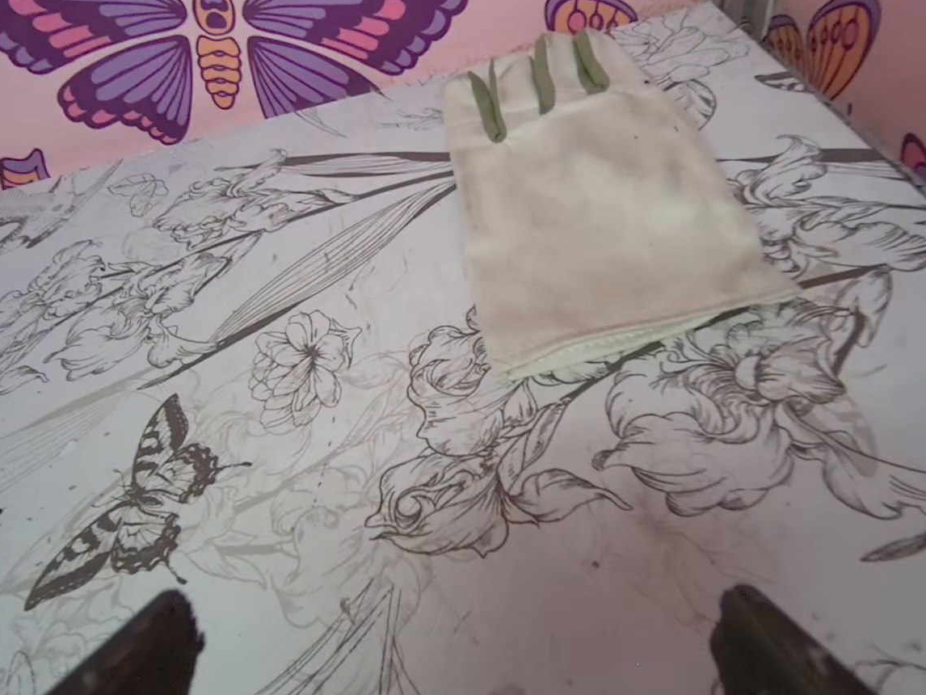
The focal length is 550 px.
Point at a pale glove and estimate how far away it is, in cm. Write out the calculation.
Pixel: (601, 221)
Opposite edges: (463, 234), (712, 152)
Size in the image = √((712 − 463)² + (234 − 152)²) = 262 px
Actual size ≈ 13.1 cm
Depth = focal length × actual size ÷ size in the image = 550 × 13.1 ÷ 262 = 27.5 cm
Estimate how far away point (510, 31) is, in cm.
43.9
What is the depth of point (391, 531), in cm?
20.0
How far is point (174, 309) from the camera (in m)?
0.307
